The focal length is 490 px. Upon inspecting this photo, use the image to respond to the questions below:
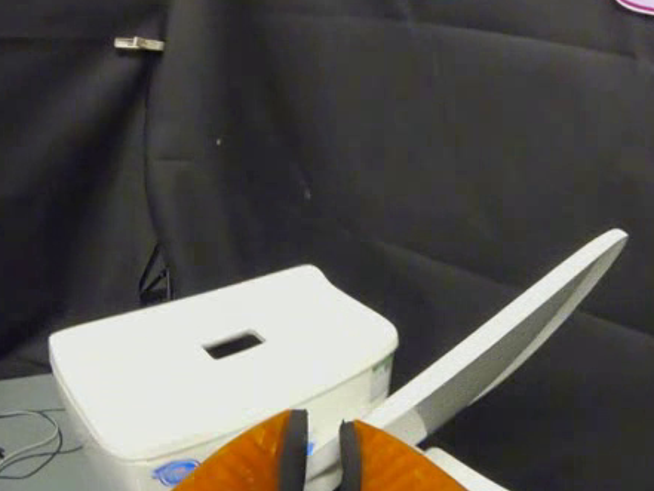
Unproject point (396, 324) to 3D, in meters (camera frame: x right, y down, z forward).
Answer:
(0.118, 0.154, 0.809)

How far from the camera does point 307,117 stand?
0.84m

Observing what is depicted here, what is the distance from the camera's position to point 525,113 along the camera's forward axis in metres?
0.59

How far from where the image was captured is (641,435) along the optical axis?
1.807ft

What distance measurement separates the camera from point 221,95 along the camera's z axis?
3.258 ft

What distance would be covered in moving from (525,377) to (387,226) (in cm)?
35.2

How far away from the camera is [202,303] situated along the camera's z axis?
519 mm

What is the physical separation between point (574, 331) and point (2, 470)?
46.78 inches

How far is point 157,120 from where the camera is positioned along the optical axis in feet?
3.41

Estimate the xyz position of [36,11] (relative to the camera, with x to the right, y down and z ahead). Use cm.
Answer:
(-59.0, -53.7, 74.4)

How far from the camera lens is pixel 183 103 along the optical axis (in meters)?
1.03

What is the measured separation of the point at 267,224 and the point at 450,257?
408mm

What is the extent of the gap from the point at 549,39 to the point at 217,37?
0.73 m

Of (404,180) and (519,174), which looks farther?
(404,180)

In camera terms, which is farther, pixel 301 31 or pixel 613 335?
pixel 301 31

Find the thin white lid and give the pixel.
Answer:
[513, 333]

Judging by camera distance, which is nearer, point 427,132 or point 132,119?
point 427,132

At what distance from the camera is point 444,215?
2.327 ft
